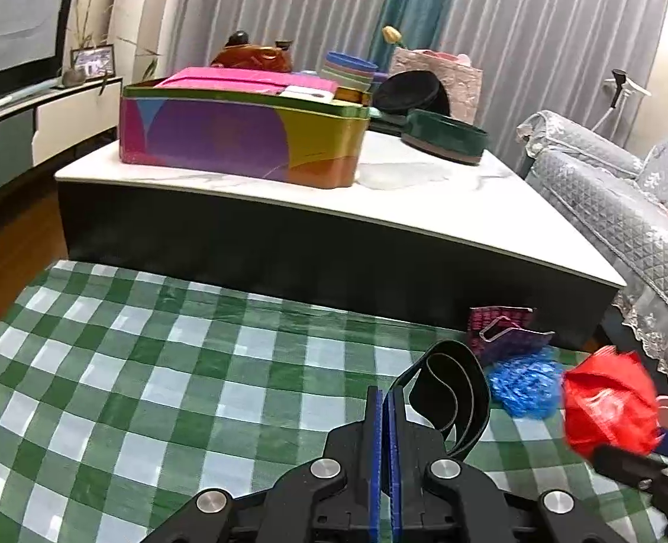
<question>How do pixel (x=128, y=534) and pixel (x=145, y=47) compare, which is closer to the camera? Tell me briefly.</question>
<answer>Going with pixel (x=128, y=534).</answer>
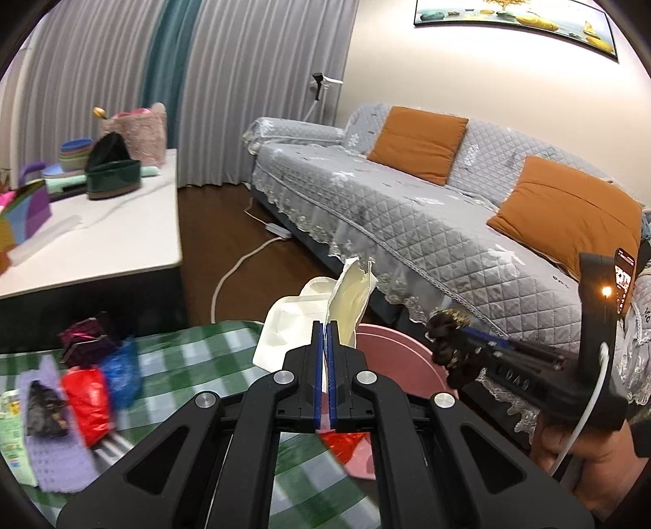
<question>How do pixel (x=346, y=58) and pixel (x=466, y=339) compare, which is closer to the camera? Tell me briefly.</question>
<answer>Going with pixel (x=466, y=339).</answer>
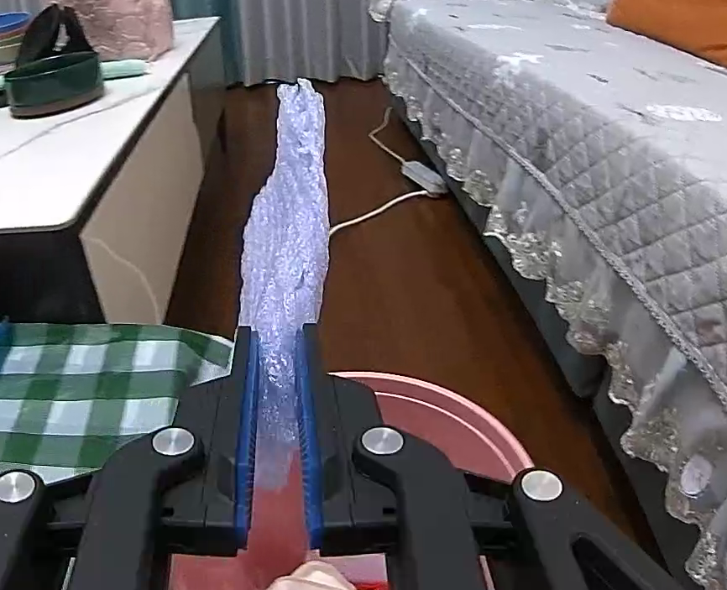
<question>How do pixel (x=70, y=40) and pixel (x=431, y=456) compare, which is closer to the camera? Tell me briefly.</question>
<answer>Going with pixel (x=431, y=456).</answer>
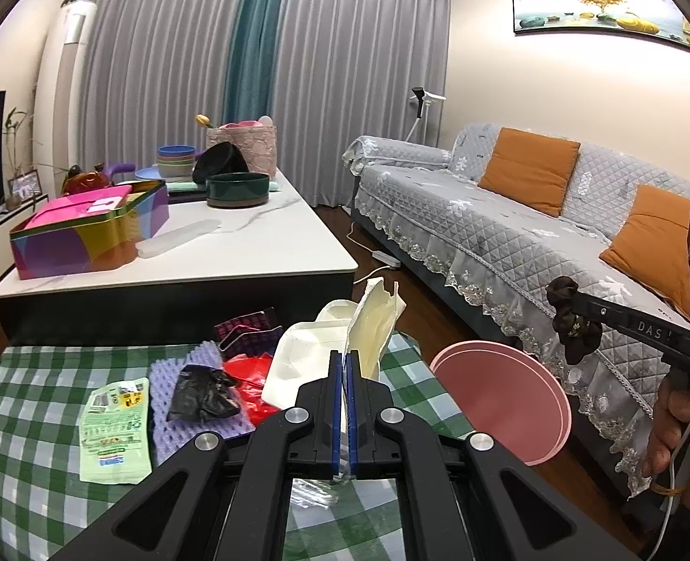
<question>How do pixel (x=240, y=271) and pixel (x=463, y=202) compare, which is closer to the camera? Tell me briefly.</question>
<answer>Going with pixel (x=240, y=271).</answer>
